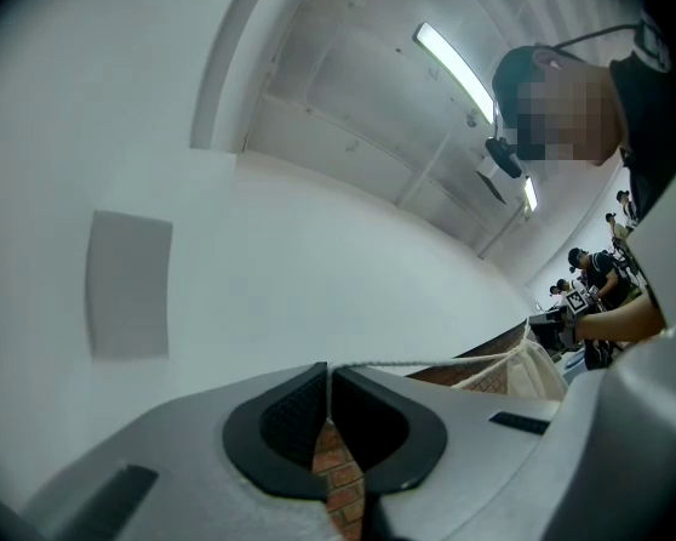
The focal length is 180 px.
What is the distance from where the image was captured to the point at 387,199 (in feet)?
6.423

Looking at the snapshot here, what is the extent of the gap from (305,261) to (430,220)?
231.9 centimetres

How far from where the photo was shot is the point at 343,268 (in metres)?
0.702

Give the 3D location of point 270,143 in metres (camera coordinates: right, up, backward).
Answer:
(-0.537, 1.050, -1.273)

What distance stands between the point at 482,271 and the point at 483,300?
1.092 m

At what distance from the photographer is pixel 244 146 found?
111.5 cm

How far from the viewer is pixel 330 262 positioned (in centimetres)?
69.0

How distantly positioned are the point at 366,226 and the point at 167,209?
100.7cm

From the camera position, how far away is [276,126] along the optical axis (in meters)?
1.198

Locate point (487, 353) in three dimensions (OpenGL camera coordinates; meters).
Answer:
(1.095, -0.592, -1.064)

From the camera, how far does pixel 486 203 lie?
2.379 meters

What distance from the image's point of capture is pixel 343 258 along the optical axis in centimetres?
74.7

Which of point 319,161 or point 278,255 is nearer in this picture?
point 278,255

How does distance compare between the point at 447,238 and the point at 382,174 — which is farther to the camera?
the point at 447,238

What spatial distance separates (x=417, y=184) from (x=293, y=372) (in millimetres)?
2172

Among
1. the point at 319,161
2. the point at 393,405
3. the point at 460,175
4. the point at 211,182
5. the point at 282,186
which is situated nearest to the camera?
the point at 393,405

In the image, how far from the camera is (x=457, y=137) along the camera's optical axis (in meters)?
1.633

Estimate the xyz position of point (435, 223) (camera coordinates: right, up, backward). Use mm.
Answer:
(1393, 665, -2427)

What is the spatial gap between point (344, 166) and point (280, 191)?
3.038 ft

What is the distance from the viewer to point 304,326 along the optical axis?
1.464 feet

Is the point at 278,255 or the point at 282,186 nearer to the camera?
the point at 278,255

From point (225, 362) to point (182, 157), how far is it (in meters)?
0.565

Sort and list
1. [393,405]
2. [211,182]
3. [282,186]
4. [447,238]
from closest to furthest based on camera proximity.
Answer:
[393,405] → [211,182] → [282,186] → [447,238]
